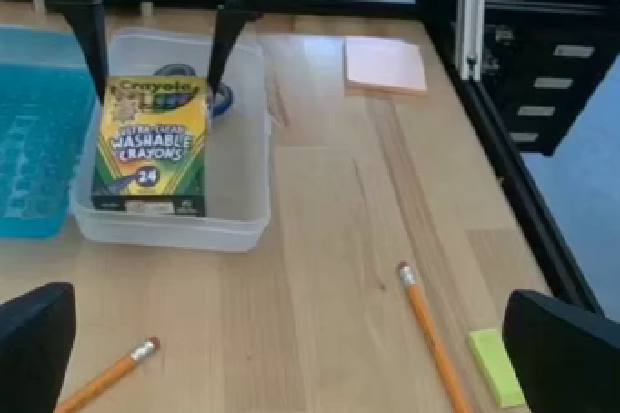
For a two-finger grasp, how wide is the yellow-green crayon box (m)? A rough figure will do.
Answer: 0.07 metres
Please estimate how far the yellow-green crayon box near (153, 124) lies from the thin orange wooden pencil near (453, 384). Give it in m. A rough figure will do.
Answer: 0.25 metres
